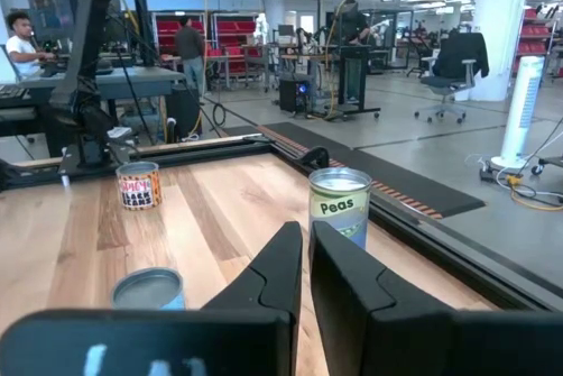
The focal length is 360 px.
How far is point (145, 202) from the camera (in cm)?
56.7
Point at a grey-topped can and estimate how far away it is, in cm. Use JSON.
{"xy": [148, 289], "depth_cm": 35.3}
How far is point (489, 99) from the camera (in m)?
4.79
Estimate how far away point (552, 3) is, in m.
4.44
